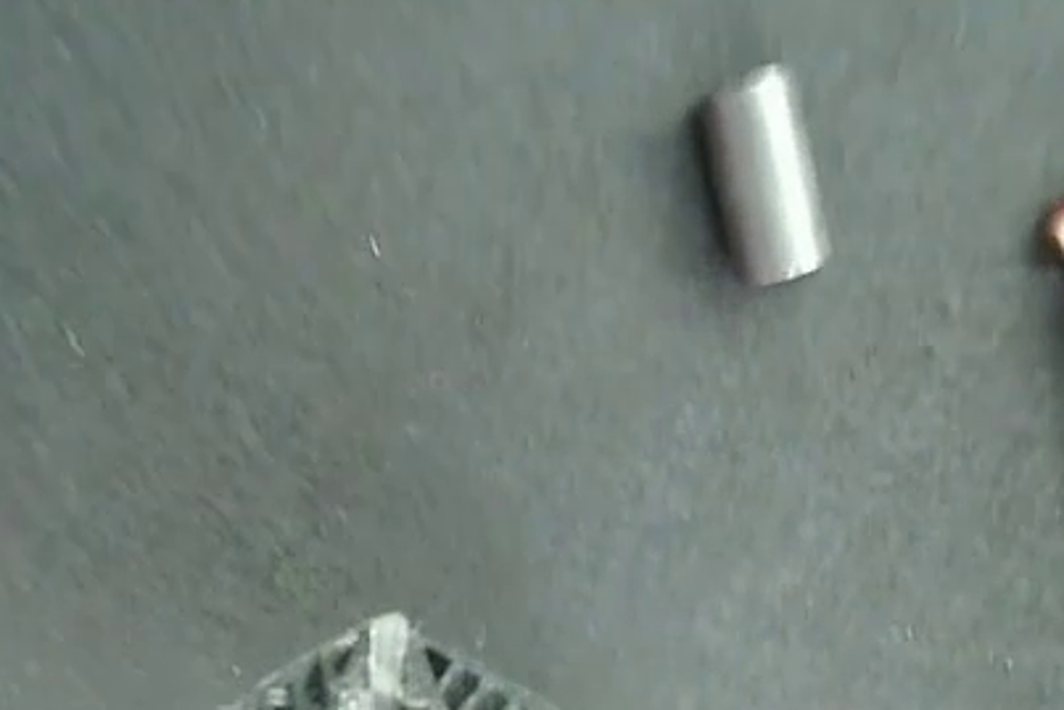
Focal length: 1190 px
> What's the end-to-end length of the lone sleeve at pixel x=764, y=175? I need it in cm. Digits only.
3.8
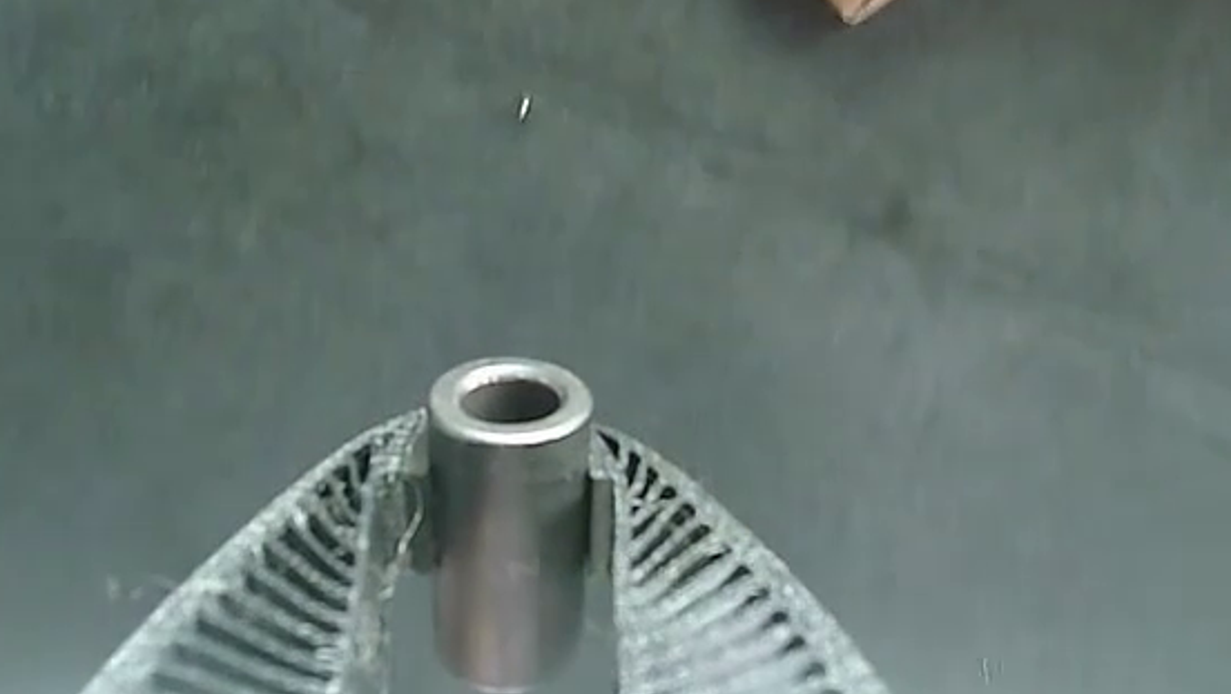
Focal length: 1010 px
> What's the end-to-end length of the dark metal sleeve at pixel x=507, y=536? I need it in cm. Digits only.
4.2
